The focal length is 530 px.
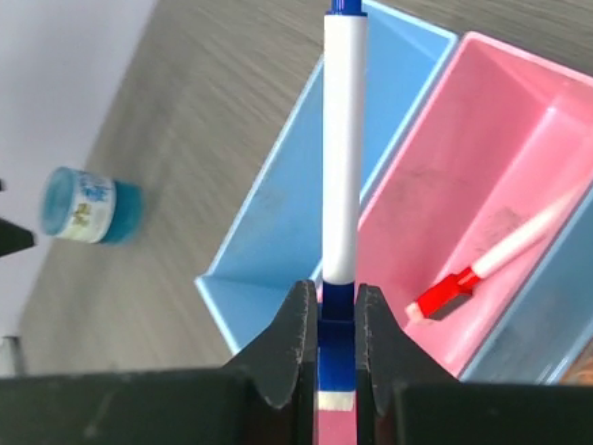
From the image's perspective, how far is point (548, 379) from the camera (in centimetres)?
20.3

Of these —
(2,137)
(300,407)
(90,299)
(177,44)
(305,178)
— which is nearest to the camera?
(300,407)

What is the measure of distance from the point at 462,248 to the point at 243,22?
0.30 m

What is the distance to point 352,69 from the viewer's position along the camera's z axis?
0.12 meters

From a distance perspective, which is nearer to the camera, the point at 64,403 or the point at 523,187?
the point at 64,403

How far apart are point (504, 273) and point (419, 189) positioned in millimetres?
59

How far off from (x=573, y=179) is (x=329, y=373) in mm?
150

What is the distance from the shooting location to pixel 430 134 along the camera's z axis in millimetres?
207

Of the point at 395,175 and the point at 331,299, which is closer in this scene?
the point at 331,299

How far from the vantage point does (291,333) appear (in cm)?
10.4

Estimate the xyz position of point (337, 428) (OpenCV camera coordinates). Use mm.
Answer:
(17, 85, 217)

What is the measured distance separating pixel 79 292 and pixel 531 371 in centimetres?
52.7

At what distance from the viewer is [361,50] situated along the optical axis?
12.0 cm

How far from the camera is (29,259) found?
2.336ft

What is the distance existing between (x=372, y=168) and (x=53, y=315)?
50.0 centimetres

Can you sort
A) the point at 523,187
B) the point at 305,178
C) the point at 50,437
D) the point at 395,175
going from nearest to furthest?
the point at 50,437 < the point at 395,175 < the point at 523,187 < the point at 305,178

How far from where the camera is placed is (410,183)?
0.21 m

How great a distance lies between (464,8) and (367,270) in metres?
0.16

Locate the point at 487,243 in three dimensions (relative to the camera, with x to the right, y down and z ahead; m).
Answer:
(0.090, 0.010, 0.242)

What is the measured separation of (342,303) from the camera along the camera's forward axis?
0.14m

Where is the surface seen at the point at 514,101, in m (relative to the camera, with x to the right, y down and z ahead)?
(0.094, -0.052, 0.220)

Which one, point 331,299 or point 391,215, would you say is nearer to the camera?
point 331,299

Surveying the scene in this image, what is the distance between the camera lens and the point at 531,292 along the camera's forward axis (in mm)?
157
